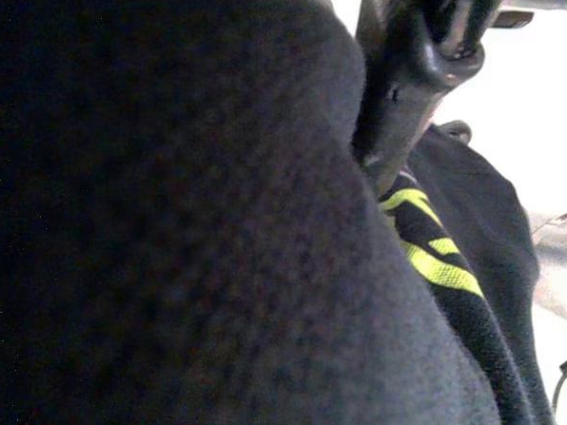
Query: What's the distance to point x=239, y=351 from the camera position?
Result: 5.2 centimeters.
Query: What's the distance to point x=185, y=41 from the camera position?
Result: 5.6 centimeters.
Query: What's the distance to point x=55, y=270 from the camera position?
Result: 4.9 centimeters.
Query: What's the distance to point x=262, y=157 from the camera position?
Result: 6.0 centimeters.
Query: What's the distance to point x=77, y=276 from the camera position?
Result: 4.9 centimeters.
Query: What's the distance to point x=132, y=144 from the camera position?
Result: 5.2 centimeters.
